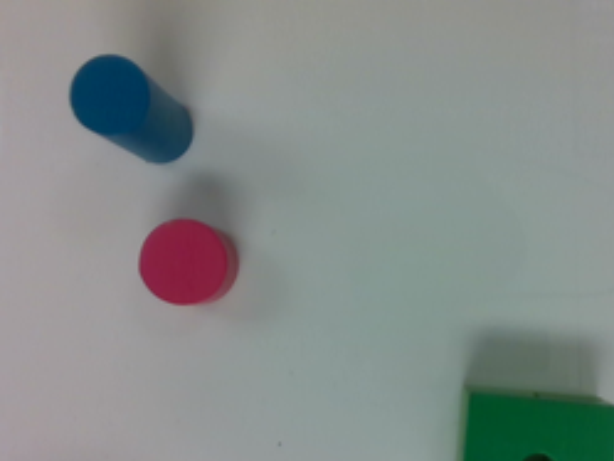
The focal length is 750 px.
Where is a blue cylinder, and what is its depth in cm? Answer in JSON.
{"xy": [119, 102], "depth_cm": 27.3}
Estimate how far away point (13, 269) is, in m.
0.33
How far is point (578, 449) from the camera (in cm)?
30.2
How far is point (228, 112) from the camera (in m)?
0.33
